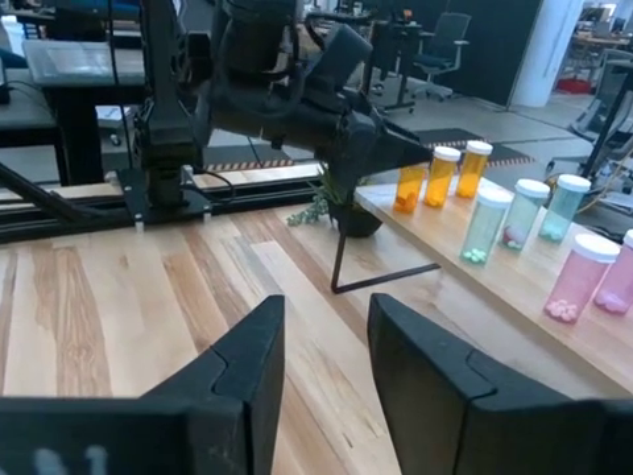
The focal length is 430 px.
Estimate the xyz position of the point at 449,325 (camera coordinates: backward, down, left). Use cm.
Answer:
(-54.0, 10.9, -16.3)

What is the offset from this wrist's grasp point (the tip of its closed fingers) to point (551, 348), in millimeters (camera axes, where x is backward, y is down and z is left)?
(-201, 60, -163)

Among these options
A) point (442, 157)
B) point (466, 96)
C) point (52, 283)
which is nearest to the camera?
point (442, 157)

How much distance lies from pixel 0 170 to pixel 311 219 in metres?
0.46

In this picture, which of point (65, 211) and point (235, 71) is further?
point (65, 211)

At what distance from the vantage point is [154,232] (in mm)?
647

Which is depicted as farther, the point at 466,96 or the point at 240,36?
the point at 466,96

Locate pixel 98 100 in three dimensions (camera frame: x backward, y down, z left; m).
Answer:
(-0.903, -0.301, 0.481)

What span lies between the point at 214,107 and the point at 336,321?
0.29m

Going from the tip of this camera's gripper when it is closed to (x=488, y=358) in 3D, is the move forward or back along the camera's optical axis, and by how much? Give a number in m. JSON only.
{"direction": "back", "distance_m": 0.036}

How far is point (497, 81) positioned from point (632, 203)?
2.73 meters

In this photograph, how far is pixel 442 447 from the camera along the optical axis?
2.61 inches

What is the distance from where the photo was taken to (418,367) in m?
0.07

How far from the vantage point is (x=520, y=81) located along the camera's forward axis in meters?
5.47

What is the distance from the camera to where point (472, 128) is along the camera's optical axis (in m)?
4.69

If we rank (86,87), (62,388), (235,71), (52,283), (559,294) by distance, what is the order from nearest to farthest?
(559,294) < (235,71) < (62,388) < (52,283) < (86,87)

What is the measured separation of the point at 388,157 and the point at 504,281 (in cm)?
14.6

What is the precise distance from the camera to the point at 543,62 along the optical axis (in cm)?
532.8

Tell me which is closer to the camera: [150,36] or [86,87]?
[150,36]

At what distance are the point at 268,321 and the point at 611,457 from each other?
6.0cm

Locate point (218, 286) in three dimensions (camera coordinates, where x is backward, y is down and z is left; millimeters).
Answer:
(-548, 64, 128)

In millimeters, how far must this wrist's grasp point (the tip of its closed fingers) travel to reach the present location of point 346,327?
413

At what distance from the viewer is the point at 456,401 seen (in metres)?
0.06

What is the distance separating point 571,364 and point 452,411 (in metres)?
0.29

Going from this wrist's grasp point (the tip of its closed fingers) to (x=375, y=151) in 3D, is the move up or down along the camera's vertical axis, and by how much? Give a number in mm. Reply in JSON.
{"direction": "up", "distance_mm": 97}

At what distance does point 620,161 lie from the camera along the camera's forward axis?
3517 mm

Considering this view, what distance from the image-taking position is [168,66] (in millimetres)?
572
